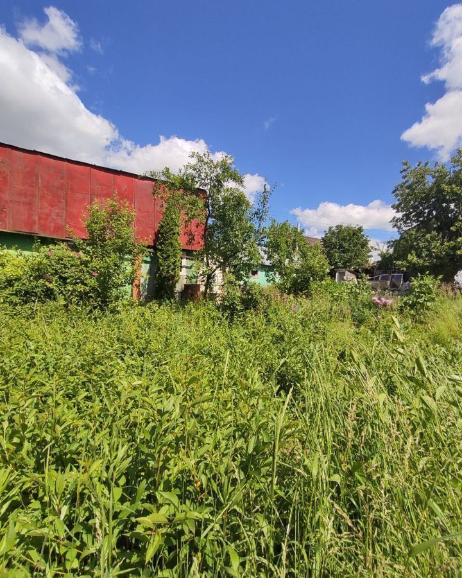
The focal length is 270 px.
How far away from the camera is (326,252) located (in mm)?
35938

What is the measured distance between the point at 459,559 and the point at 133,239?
7.51 meters

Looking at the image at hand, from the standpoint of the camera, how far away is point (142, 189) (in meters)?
11.4

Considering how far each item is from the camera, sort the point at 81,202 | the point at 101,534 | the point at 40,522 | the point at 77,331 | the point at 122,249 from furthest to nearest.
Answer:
the point at 81,202 > the point at 122,249 > the point at 77,331 > the point at 40,522 > the point at 101,534

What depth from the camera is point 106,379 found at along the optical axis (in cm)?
213

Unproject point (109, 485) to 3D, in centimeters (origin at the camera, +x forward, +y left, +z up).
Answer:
(108, 49, -80)

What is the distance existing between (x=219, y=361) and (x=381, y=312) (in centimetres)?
465

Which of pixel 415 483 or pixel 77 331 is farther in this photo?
pixel 77 331

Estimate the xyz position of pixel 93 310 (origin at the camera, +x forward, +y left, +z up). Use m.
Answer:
(5.98, 3.10, -0.48)

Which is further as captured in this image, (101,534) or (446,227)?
(446,227)

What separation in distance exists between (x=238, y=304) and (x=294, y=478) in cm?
558

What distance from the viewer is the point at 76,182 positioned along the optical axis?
1031cm

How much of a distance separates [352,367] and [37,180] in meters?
12.2

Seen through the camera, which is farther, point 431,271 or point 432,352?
point 431,271

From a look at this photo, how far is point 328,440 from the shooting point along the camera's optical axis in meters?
1.12

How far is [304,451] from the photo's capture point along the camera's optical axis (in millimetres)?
1271

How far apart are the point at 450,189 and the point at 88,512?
84.8 ft

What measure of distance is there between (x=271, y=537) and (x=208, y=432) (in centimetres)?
48

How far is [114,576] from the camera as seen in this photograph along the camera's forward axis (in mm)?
741

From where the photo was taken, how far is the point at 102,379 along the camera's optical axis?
2174mm

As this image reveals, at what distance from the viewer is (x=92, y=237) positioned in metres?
6.93

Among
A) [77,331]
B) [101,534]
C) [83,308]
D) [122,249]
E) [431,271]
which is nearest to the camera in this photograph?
[101,534]

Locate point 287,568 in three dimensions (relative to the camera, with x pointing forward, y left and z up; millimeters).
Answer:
(990, -212, -1041)
